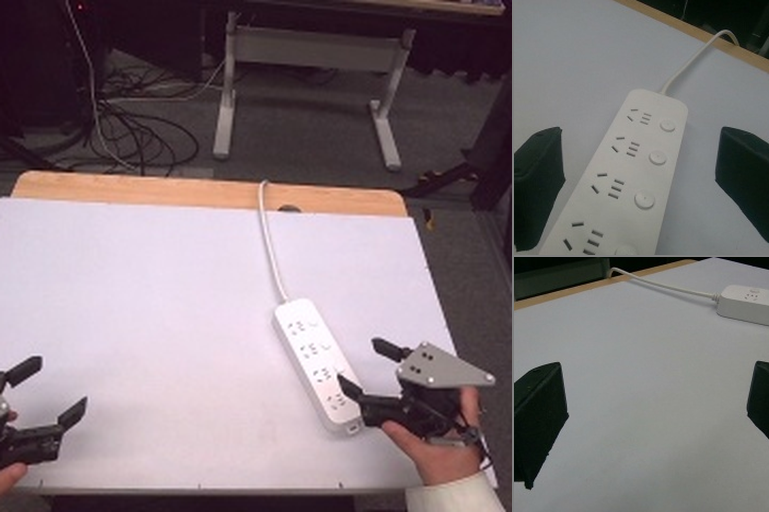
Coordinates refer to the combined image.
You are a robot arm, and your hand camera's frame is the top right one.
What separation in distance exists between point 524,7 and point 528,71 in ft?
0.720

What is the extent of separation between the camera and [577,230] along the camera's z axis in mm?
151

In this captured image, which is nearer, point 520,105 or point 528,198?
point 528,198

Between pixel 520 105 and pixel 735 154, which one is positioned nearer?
pixel 735 154

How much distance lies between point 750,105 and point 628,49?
0.201m

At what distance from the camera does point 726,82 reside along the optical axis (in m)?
0.372

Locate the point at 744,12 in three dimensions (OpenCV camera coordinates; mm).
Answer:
(704, -796, 1728)

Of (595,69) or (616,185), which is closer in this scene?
(616,185)

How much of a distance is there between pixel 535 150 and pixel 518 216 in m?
0.022

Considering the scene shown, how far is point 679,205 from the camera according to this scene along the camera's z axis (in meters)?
0.216

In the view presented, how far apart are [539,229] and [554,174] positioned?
0.062ft

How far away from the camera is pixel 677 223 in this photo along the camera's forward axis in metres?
0.203

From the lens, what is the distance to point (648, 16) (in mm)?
502

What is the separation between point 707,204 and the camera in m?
0.222

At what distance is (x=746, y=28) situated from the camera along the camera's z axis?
5.830 ft

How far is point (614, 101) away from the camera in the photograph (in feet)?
0.964

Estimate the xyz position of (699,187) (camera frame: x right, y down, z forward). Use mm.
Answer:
(54, 57, 233)
